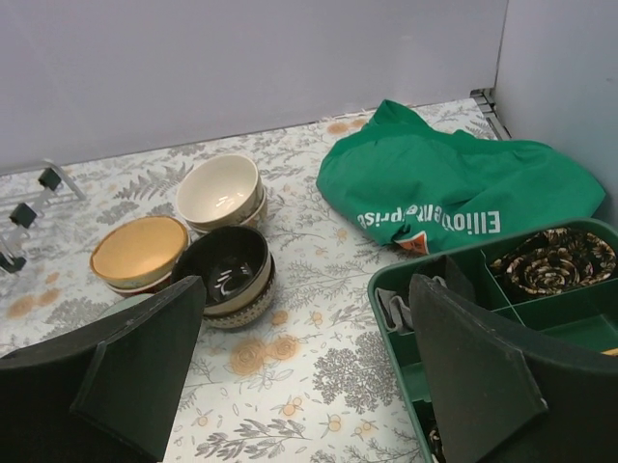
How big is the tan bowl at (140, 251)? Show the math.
Actual size ≈ 11.0 cm
Opposite edges: (97, 274), (185, 230)
Size in pixels = sqrt((185 - 97)^2 + (274 - 230)^2) = 98 px
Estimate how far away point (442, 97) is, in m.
0.724
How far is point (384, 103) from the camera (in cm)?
56.7
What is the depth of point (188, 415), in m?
0.385
